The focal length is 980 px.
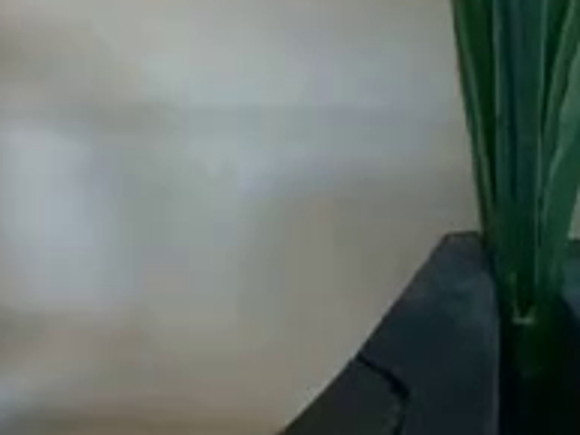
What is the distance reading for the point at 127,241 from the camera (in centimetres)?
12.6

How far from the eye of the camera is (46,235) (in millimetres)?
130

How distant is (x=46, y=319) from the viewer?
0.131 m

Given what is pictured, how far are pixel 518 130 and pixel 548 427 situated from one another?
33 millimetres

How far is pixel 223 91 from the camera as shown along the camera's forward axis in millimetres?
119

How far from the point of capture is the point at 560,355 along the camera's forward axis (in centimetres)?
8.8

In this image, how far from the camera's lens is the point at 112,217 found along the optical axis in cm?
12.7

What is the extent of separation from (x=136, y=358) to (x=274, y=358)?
0.018 meters

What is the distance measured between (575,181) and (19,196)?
0.236 ft

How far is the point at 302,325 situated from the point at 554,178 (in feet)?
0.138

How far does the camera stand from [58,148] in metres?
0.128

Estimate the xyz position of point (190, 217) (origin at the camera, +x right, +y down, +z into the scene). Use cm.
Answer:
(-1.2, 0.0, 12.3)

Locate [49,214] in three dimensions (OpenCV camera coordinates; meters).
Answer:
(-0.030, -0.001, 0.130)

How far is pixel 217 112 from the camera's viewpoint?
120 mm

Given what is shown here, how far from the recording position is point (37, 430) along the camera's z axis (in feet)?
0.427

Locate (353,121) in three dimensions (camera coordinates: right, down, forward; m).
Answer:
(0.008, -0.011, 0.114)
